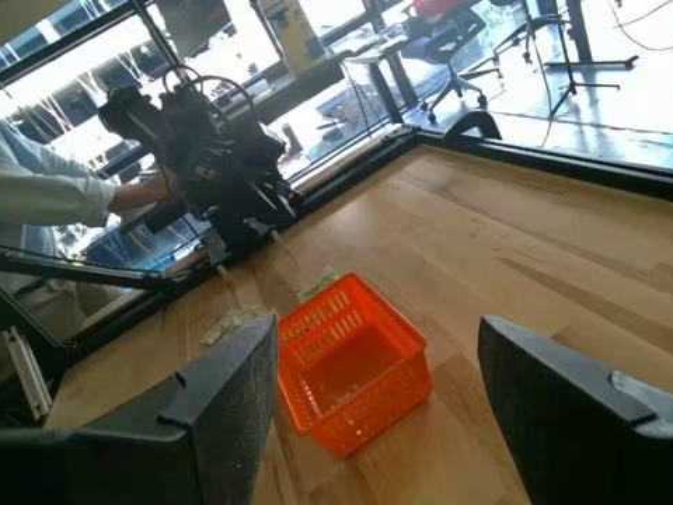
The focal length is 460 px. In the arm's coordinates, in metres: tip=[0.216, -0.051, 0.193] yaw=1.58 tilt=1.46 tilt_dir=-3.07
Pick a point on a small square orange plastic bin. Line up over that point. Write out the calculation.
Small square orange plastic bin: at (341, 317)
Going straight down, the gripper lands: below the picture
Error right in the picture ~ -0.104 m
Error up in the picture ~ 0.290 m
Picture right, in the arm's axes = (cos(yaw), sin(yaw)) = (cos(1.58), sin(1.58)) = (-0.009, 1.000)
Picture up, in the arm's axes = (-sin(yaw), cos(yaw)) = (-1.000, -0.009)
Move = error right * picture right + error up * picture up = -0.104 * (-0.009, 1.000) + 0.290 * (-1.000, -0.009) = (-0.289, -0.107) m
Goal = tip + move = (0.216, -0.051) + (-0.289, -0.107) = (-0.073, -0.158) m
Length of the move = sqrt((-0.289)**2 + (-0.107)**2) = 0.308 m
Lined up before the move (within 0.02 m)? 0.308 >= 0.02, so no
